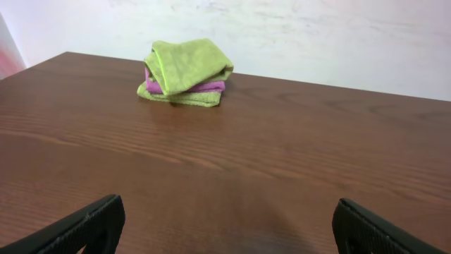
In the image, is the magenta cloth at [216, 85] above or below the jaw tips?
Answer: above
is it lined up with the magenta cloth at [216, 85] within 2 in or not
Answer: nope
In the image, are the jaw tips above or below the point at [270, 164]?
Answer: below
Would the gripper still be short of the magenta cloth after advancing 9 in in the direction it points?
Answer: yep
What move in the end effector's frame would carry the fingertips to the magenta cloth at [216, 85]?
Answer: left by 0.9 in / down by 2.2 in / forward by 15.1 in
